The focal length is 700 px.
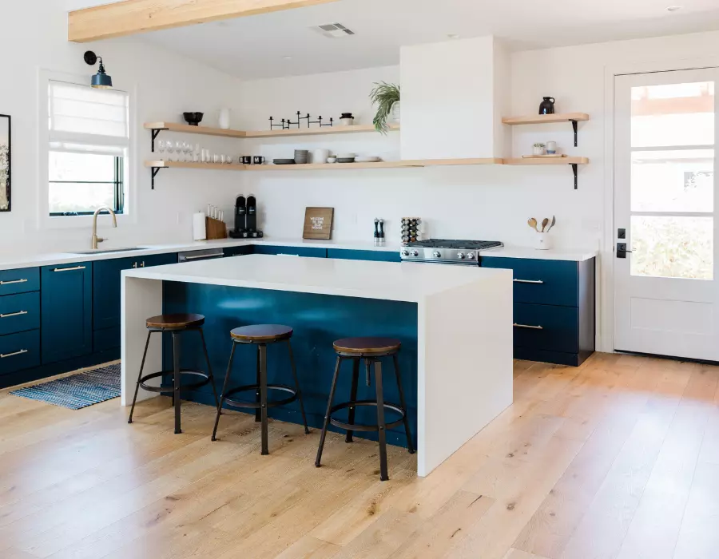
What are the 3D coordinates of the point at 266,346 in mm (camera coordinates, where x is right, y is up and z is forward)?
(-484, -347, 3623)

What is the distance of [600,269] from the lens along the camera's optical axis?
559 cm

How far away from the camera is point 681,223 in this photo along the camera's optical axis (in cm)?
524

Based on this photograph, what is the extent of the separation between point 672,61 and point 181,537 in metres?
4.74

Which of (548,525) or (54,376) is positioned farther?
(54,376)

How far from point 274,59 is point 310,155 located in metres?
0.99

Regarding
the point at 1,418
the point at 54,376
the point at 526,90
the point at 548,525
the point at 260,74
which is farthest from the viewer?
the point at 260,74

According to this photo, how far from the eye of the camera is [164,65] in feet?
20.9

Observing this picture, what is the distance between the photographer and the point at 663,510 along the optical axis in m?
2.78

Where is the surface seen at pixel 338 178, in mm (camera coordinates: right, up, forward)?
(-209, 998, 6879)

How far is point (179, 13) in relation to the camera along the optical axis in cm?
476

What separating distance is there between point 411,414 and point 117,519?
146 cm

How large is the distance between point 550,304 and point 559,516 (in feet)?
8.85

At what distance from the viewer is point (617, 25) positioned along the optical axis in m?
5.01

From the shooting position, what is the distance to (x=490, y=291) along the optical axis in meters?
3.82

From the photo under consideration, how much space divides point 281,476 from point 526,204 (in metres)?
3.58

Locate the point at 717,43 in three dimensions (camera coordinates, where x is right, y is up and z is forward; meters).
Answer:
(2.59, 1.71, 5.05)

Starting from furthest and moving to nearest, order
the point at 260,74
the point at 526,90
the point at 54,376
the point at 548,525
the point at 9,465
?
the point at 260,74 → the point at 526,90 → the point at 54,376 → the point at 9,465 → the point at 548,525

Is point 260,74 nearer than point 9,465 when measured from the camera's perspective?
No

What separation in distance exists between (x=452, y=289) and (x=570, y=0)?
2375 millimetres

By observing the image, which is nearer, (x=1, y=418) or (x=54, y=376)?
(x=1, y=418)

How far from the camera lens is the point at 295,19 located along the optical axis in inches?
209

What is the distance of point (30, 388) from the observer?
4617 millimetres
